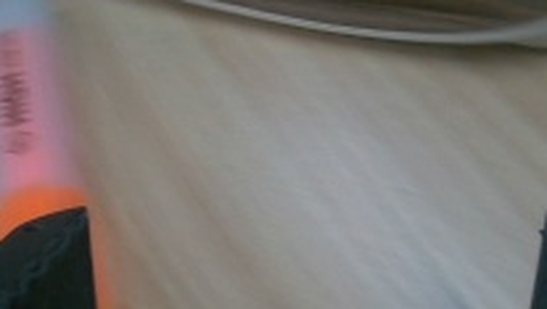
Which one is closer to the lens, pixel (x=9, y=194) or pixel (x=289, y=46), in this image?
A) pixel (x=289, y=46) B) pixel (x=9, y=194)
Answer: B)
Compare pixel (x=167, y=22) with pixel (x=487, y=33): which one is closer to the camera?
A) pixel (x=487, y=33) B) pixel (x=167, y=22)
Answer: A)
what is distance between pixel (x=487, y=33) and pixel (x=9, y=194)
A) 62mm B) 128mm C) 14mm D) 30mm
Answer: B)
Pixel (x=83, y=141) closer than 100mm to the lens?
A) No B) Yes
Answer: A)
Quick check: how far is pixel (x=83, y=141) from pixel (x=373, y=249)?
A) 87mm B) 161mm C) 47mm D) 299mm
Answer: A)
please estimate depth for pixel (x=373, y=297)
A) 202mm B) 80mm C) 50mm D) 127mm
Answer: D)
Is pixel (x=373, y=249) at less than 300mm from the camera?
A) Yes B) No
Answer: A)
